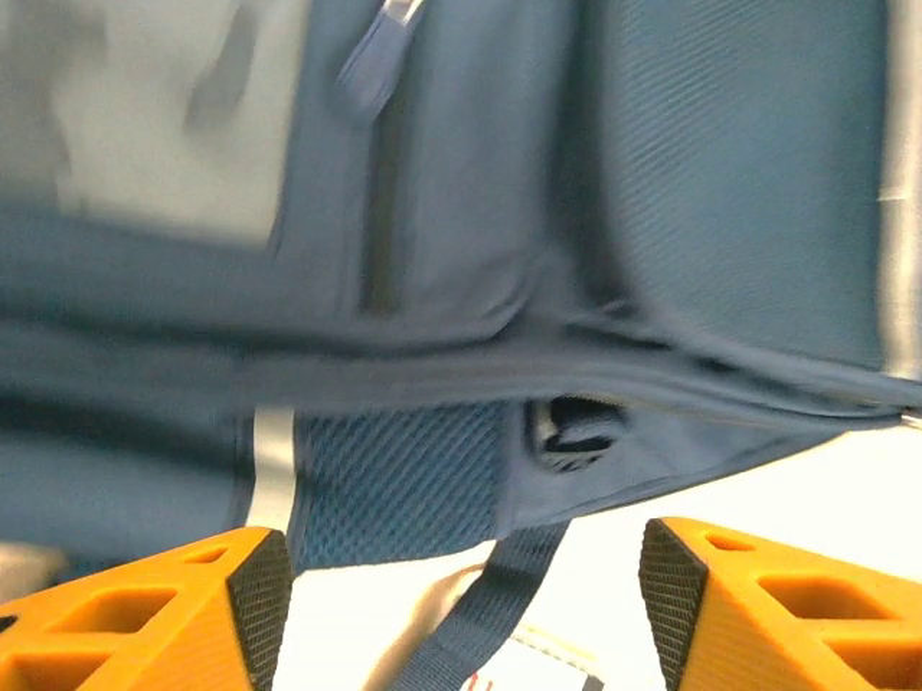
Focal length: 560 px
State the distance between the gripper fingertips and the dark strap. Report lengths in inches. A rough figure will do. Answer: 6 in
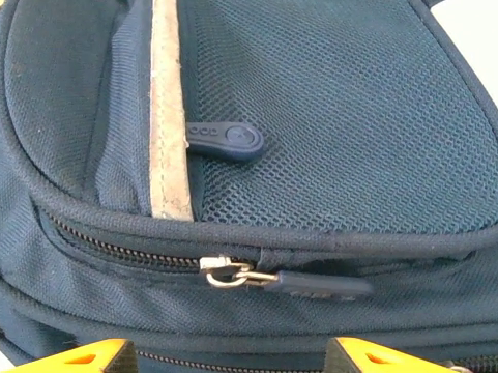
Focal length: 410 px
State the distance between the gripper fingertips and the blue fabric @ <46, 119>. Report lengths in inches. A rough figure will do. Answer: 3 in
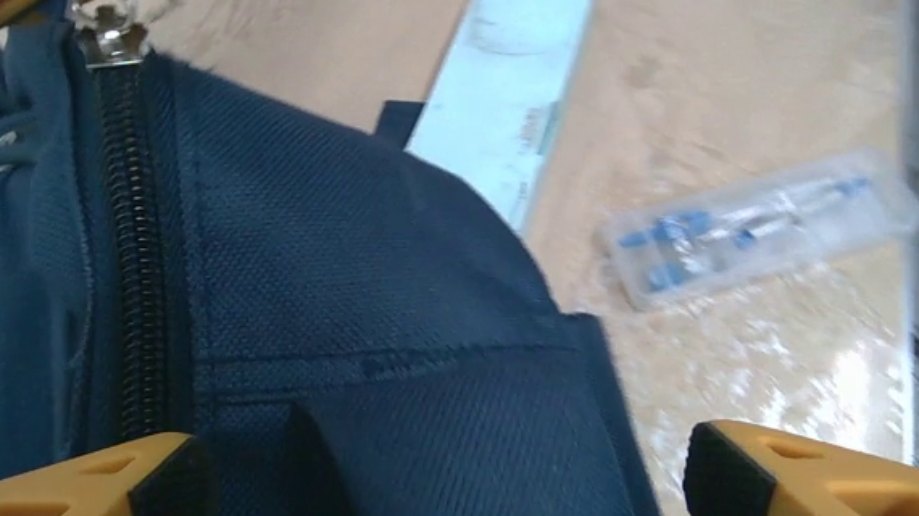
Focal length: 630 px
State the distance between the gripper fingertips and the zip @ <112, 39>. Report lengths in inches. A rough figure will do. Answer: 3 in
